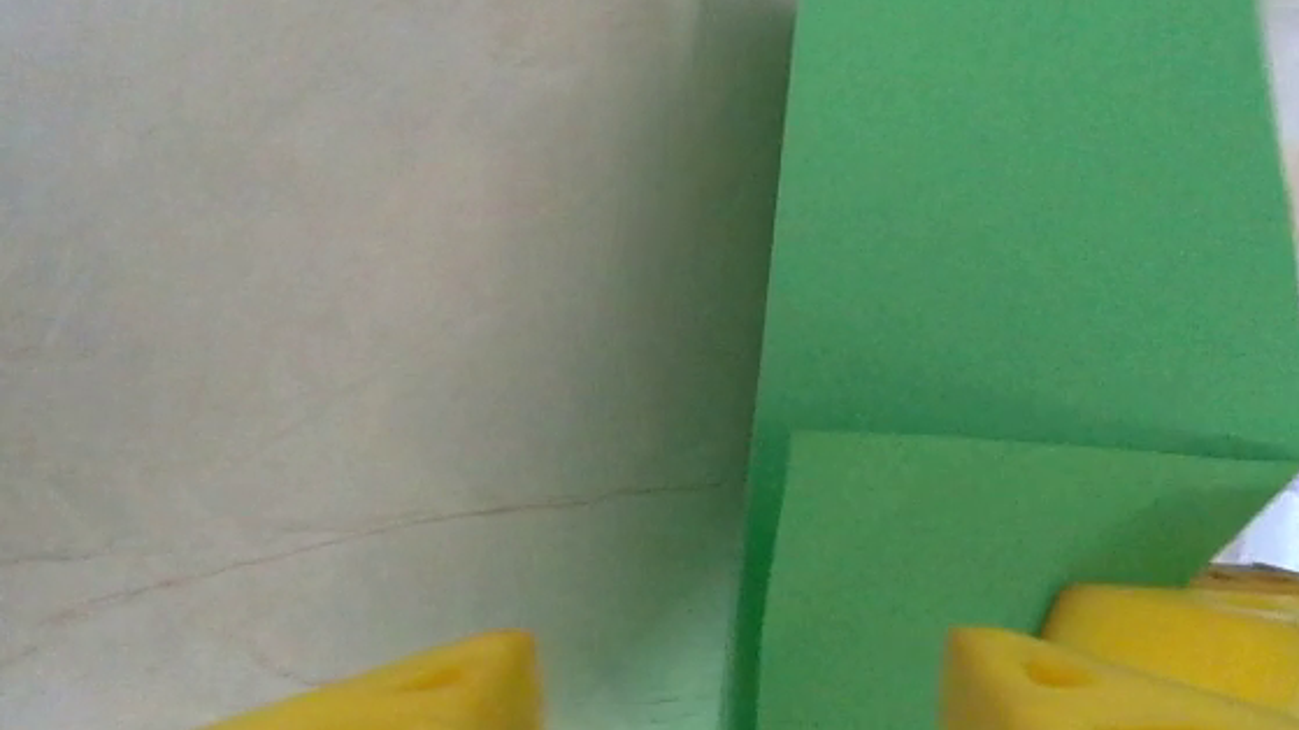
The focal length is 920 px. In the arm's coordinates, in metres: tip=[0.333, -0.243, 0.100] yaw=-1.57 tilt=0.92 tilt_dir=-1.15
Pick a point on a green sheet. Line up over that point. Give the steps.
Green sheet: pixel (1035, 224)
Going straight down, the gripper lands at: (348, 519)
Error right in the image ≈ 0.099 m
Error up in the image ≈ 0.045 m
Image right, in the arm's axes = (cos(yaw), sin(yaw)) = (cos(-1.57), sin(-1.57)) = (0.001, -1.000)
Image up, in the arm's axes = (-sin(yaw), cos(yaw)) = (1.000, 0.001)
Move = error right × image right + error up × image up = 0.099 × (0.001, -1.000) + 0.045 × (1.000, 0.001) = (0.045, -0.099) m
Target = tip + move = (0.333, -0.243) + (0.045, -0.099) = (0.378, -0.342) m
Distance to move = √(0.045² + (-0.099)²) = 0.109 m
Lined up already (within 0.02 m)? 0.109 ≥ 0.02, so no
